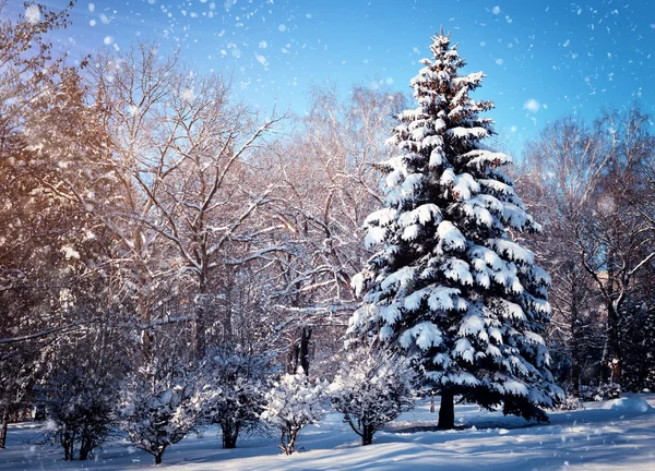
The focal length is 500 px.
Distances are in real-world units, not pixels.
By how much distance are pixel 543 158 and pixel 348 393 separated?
21.9 meters

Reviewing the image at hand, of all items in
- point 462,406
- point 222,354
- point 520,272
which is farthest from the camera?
point 462,406

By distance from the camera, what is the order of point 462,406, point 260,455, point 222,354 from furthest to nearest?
point 462,406 → point 222,354 → point 260,455

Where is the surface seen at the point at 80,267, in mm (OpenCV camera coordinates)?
(-9540, 1243, 19109)

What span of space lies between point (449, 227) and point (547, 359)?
4318mm

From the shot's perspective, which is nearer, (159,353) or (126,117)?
(159,353)

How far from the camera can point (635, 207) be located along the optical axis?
2248 cm

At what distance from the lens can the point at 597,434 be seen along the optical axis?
1039 cm

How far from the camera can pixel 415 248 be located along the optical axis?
1394 centimetres

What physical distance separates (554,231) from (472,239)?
1381cm

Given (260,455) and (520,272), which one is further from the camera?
(520,272)

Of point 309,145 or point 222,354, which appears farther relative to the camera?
point 309,145

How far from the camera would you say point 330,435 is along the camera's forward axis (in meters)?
12.8

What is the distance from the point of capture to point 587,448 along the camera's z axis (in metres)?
8.53

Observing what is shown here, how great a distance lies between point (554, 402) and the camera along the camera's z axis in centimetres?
1345

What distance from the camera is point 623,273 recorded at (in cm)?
2322

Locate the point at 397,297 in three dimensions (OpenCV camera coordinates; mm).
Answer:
(1882, 1648, 13234)

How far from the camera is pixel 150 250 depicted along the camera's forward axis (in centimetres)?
2111

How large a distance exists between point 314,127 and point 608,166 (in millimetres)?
15232

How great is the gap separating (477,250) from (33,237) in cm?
1047

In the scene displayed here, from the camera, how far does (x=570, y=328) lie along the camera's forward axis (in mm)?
26250

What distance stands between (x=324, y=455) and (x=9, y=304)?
959 centimetres

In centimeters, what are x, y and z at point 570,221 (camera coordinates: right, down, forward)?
(1126, -63, 2295)
